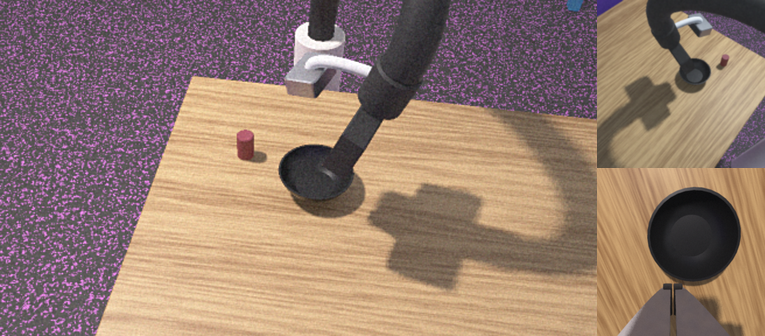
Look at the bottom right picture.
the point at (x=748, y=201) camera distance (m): 0.187
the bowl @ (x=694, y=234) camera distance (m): 0.187
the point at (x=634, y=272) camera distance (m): 0.197
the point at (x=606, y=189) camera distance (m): 0.179
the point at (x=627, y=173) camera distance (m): 0.177
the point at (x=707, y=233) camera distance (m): 0.187
